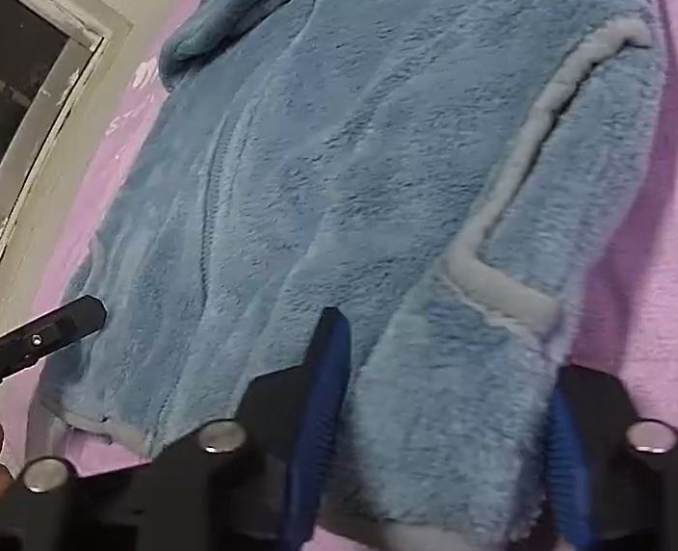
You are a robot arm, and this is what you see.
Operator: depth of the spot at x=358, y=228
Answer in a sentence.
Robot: The camera is separated from the spot at x=358, y=228 by 0.164 m.
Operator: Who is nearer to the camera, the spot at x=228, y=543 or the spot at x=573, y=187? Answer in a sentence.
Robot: In this photo, of the spot at x=228, y=543 and the spot at x=573, y=187, the one closer to the camera is the spot at x=228, y=543.
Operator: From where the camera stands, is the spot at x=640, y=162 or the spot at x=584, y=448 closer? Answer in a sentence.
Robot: In the depth comparison of the spot at x=640, y=162 and the spot at x=584, y=448, the closer one is the spot at x=584, y=448.
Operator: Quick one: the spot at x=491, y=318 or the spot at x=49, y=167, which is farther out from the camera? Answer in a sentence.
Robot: Of the pair the spot at x=49, y=167 and the spot at x=491, y=318, the one farther out is the spot at x=49, y=167.
